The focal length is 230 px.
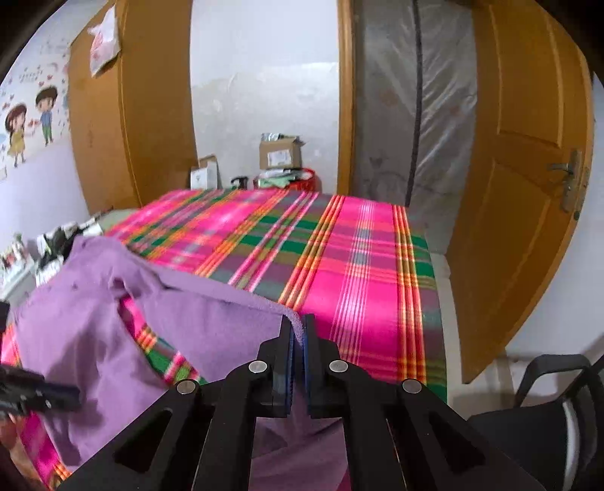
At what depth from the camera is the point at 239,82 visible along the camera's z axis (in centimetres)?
102.4

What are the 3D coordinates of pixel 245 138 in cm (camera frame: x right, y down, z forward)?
(-32.8, -72.0, 122.9)

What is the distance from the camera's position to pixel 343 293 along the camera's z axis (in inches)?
11.14

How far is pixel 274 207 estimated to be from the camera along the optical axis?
498 mm

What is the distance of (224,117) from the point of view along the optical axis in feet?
3.85

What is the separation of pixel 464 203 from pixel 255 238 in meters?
1.47

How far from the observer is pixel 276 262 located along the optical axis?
338 mm

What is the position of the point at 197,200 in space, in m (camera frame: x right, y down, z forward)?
(-0.281, -0.161, 0.578)

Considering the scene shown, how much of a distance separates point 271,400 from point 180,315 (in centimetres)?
18.6

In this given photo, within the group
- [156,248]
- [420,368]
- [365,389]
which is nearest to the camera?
[365,389]

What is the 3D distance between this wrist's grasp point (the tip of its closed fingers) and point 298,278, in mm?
180

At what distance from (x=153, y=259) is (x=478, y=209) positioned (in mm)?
1424

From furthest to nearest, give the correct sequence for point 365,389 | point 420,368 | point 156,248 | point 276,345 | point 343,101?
1. point 343,101
2. point 156,248
3. point 420,368
4. point 276,345
5. point 365,389

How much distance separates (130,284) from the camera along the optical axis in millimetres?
237

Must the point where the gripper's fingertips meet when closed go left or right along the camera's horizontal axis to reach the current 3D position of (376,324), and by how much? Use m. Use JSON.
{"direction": "right", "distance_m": 0.082}

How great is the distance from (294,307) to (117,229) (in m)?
0.54

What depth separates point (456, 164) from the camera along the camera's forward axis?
1.17 m

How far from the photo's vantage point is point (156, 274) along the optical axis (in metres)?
0.25

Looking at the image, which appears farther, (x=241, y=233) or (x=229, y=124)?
(x=229, y=124)

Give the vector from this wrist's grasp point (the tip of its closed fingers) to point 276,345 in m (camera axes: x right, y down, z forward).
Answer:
(-0.011, 0.000, -0.034)

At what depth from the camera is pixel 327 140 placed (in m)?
1.12

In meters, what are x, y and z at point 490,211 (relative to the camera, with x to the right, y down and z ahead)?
(0.914, -0.234, 0.827)

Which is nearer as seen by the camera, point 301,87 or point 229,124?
point 301,87

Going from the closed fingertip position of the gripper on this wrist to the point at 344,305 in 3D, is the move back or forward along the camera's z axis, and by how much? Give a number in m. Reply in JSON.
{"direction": "forward", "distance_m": 0.137}

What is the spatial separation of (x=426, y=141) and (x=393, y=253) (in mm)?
1269

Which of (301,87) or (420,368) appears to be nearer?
(420,368)
